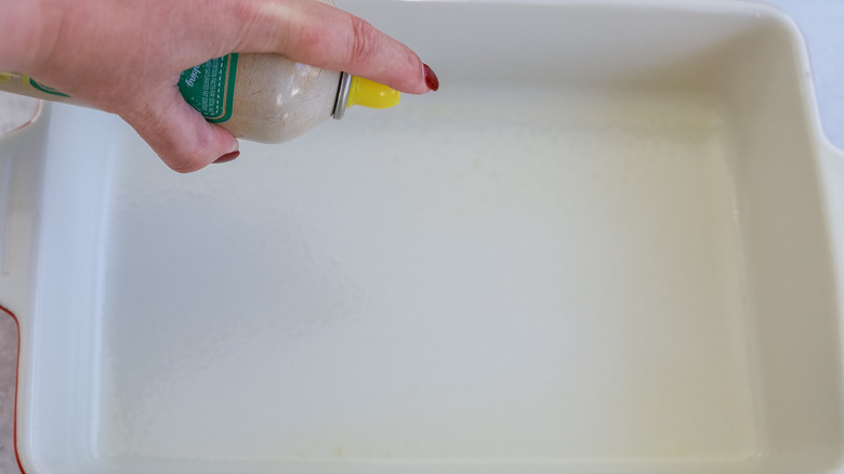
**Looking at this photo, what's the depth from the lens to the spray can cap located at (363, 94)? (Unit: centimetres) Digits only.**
41.3

